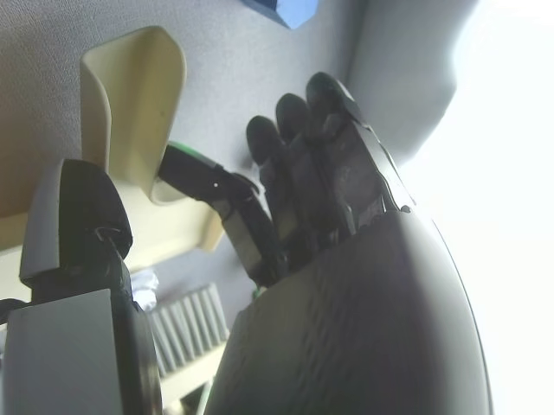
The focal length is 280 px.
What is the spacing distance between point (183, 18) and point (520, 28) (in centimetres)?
22.3

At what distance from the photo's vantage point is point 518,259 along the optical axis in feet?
1.087

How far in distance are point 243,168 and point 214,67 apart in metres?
0.093

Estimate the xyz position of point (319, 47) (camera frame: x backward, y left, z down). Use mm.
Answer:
(-227, -19, -138)

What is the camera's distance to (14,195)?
0.412 feet

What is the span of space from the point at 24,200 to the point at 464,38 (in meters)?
0.285

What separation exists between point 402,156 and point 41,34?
0.275m

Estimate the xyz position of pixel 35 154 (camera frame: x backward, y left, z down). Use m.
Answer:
(-0.123, 0.114, -0.029)

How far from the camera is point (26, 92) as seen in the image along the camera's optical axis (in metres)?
0.107

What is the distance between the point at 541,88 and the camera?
0.223m

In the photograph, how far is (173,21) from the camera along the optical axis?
133mm

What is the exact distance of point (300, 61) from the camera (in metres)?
0.221

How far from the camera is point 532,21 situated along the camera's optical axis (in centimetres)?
19.1

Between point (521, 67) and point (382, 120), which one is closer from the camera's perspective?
point (521, 67)

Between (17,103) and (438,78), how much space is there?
25.9 centimetres

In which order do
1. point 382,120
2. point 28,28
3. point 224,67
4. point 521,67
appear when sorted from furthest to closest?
point 382,120 → point 521,67 → point 224,67 → point 28,28

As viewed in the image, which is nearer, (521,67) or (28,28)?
(28,28)

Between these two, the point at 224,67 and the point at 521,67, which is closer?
the point at 224,67

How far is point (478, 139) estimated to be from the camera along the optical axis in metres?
0.262

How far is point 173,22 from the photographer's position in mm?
133

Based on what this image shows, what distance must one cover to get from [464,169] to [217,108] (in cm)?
24.5

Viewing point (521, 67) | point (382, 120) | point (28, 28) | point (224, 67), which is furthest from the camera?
point (382, 120)

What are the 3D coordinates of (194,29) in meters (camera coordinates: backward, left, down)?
(-0.143, 0.052, -0.097)
